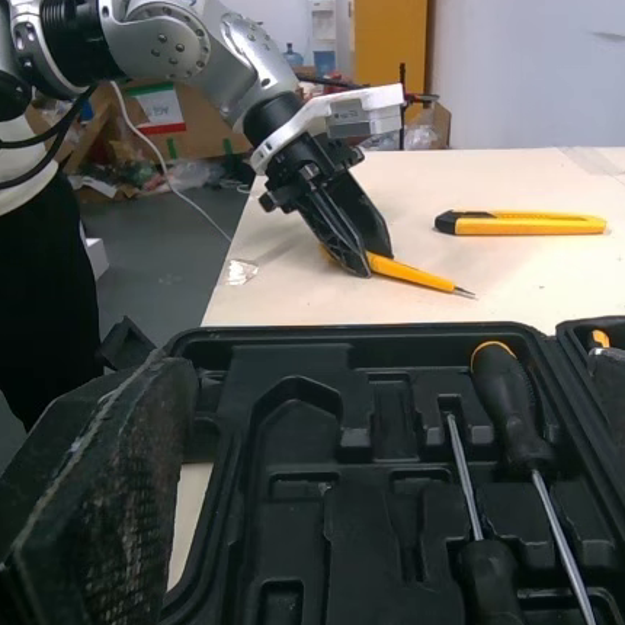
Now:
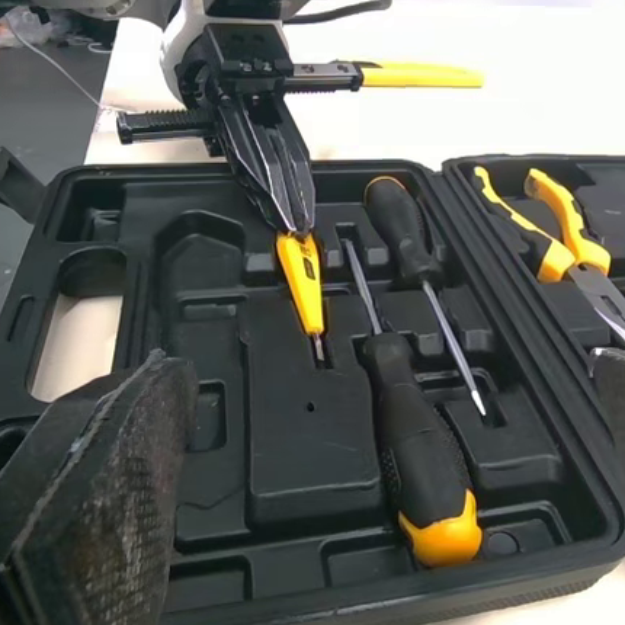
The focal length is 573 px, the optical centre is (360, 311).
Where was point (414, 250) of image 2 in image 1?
[523, 432]
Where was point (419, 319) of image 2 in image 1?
[527, 520]
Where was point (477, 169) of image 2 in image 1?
[596, 333]
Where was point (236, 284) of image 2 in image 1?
[329, 459]
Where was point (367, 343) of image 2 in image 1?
[463, 551]
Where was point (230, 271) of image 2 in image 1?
[325, 443]
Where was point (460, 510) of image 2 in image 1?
out of view
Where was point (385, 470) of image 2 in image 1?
out of view
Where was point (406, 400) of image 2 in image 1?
out of view
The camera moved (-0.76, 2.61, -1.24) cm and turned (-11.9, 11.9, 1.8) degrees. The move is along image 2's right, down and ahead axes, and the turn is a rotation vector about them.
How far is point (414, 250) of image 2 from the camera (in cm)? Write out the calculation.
In image 1: (523, 432)
Lens distortion: small
With the camera's turn undone = (523, 432) rotated by (11.9, -11.9, -1.8) degrees = (399, 306)
Parallax in y = 306 − 250 = 56 px
Pixels from centre = 306 − 311 = -5 px
Depth = (focal length × move down − pixels from centre × move ahead) ÷ parallax = (573 × 2.61 − (-5) × (-1.24)) ÷ 56 = (1495.53 − 6.2) ÷ 56 = 1489.33 ÷ 56 = 26.6 cm
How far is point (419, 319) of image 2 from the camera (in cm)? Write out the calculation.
In image 1: (527, 520)
Lens distortion: small
With the camera's turn undone = (527, 520) rotated by (11.9, -11.9, -1.8) degrees = (402, 385)
Parallax in y = 385 − 319 = 66 px
Pixels from centre = 385 − 311 = 74 px
Depth = (focal length × move down − pixels from centre × move ahead) ÷ parallax = (573 × 2.61 − 74 × (-1.24)) ÷ 66 = (1495.53 − (-91.76)) ÷ 66 = 1587.29 ÷ 66 = 24.0 cm
